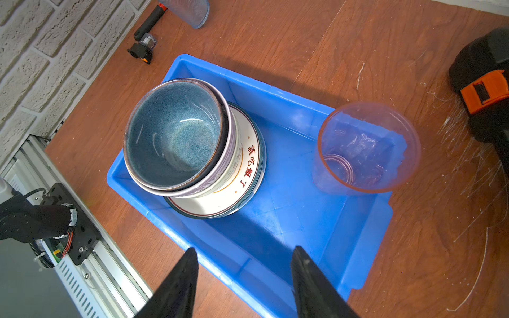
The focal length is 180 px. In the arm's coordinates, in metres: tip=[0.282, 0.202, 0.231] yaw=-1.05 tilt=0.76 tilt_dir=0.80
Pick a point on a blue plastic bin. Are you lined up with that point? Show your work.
Blue plastic bin: pixel (244, 244)
Where the gripper would land if lowered straight down: (275, 221)
Error right in the image: about -0.053 m
Error up in the image: about -0.036 m
Image right, in the arm's axes = (cos(yaw), sin(yaw)) = (cos(-1.05), sin(-1.05)) = (0.498, -0.867)
Image up, in the arm's axes = (-sin(yaw), cos(yaw)) = (0.867, 0.498)
Move = error right * image right + error up * image up = -0.053 * (0.498, -0.867) + (-0.036) * (0.867, 0.498) = (-0.058, 0.028) m
New position = tip + move = (0.282, 0.202) + (-0.058, 0.028) = (0.224, 0.230) m
Distance to move = sqrt((-0.058)^2 + 0.028^2) = 0.064 m
Lined up (within 0.02 m)? 0.064 >= 0.02, so no
